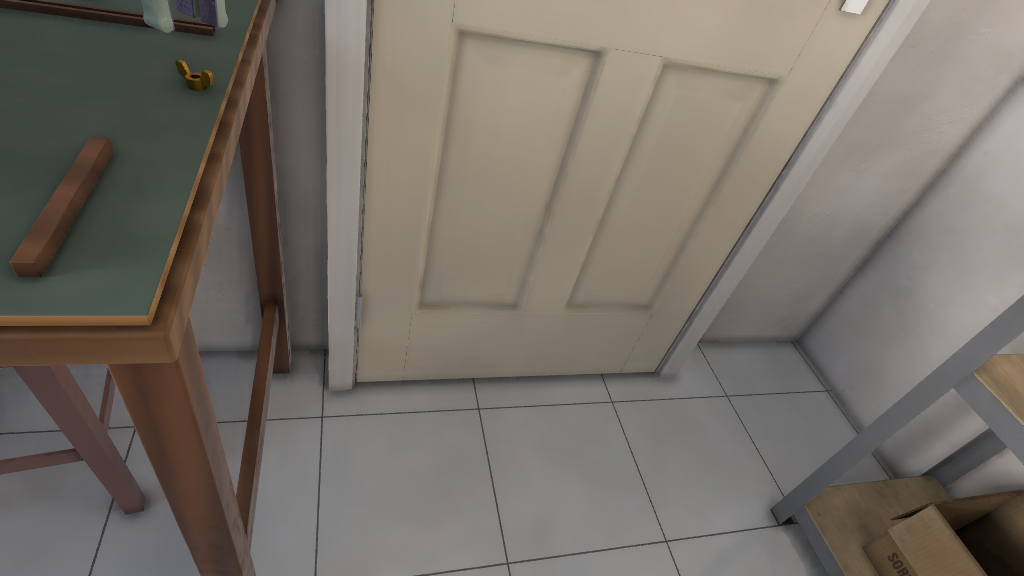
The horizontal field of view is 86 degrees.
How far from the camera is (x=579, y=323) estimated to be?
1272 mm

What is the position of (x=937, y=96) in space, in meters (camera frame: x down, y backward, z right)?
(-0.403, -1.150, 0.895)

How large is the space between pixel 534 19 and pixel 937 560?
3.748 feet

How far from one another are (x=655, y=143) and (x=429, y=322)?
0.577m

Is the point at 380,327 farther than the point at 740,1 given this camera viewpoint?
Yes

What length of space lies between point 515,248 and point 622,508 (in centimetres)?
61.1

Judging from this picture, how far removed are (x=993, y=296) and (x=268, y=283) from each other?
5.050 feet

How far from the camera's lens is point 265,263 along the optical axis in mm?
1014

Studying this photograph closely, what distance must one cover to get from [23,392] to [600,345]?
121.8cm

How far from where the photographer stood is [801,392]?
1.567m

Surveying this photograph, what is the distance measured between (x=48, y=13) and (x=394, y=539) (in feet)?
3.038

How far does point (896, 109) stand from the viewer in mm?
1152

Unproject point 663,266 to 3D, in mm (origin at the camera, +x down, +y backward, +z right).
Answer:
(-47, -1205, 334)

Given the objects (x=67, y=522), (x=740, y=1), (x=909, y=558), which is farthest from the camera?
(x=909, y=558)

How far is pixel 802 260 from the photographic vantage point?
1.448m

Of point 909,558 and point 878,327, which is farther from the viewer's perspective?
point 878,327

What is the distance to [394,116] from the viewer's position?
0.826m

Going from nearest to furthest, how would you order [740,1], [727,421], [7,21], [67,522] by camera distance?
1. [7,21]
2. [740,1]
3. [67,522]
4. [727,421]

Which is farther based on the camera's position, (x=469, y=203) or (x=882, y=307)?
(x=882, y=307)

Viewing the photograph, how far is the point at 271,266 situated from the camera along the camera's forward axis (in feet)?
3.351

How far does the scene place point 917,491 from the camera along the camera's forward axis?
4.155 ft

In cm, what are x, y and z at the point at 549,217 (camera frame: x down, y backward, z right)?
(-13.3, -103.3, 7.1)

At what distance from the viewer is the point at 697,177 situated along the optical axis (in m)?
1.038
